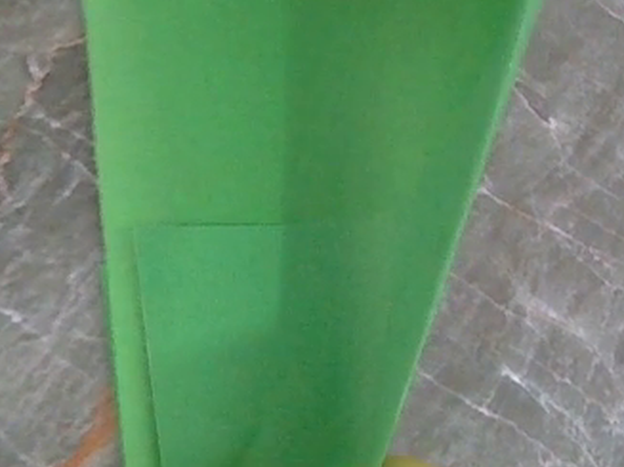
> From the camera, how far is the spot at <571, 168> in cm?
13.3 centimetres
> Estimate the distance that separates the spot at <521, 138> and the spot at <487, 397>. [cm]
4.8 centimetres
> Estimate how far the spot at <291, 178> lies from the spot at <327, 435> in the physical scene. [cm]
3.8 centimetres
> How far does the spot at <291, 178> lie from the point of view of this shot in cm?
11.3 centimetres
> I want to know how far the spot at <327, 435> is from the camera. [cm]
10.4 centimetres
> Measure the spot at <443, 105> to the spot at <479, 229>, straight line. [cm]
2.2 centimetres
